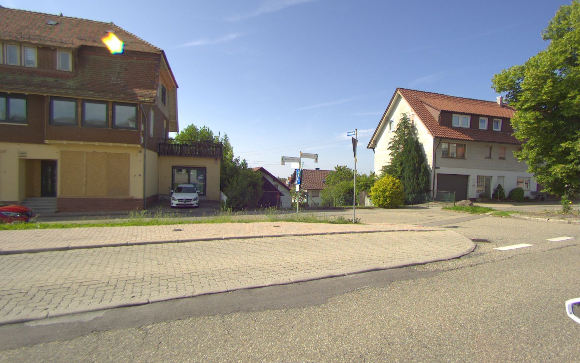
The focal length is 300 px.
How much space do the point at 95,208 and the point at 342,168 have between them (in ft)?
131

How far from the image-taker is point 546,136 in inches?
662

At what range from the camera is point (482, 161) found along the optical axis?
28639mm

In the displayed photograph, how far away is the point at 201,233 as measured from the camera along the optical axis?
721 cm

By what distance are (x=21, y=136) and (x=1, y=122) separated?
123cm

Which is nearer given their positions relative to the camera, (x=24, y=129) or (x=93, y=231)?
(x=93, y=231)

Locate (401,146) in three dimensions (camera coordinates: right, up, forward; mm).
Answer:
(10857, 3532, 29501)

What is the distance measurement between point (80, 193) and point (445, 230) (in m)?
20.1

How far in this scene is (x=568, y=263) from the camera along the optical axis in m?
6.14

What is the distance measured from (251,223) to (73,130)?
15252mm

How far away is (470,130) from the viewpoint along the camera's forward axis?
28136mm

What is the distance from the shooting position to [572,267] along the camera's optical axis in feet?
19.0

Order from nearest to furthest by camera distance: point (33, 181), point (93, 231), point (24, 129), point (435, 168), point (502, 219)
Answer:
point (93, 231) < point (502, 219) < point (24, 129) < point (33, 181) < point (435, 168)

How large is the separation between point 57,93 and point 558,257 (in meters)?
23.4

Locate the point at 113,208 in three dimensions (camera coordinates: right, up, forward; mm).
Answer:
(-11255, -1489, 18709)

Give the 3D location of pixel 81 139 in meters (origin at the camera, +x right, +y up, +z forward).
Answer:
(-12.64, 2.52, 17.86)

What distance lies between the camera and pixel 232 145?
41.0 metres

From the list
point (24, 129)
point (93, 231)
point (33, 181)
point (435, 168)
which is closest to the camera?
point (93, 231)

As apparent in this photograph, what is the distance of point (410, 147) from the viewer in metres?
27.7

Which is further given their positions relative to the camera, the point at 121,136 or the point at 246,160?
the point at 246,160

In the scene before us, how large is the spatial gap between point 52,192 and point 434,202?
28.6 meters

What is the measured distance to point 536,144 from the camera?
58.0 ft

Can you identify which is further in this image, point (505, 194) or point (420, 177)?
point (505, 194)
